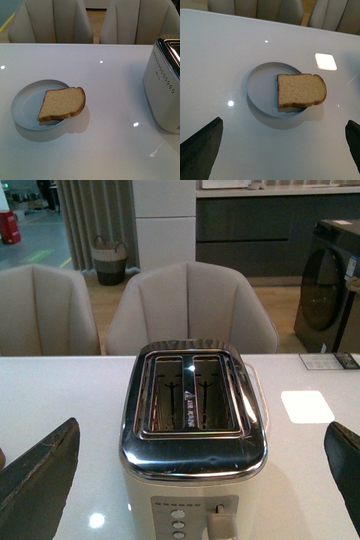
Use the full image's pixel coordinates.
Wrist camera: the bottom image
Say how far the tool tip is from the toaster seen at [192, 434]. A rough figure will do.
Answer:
8 in
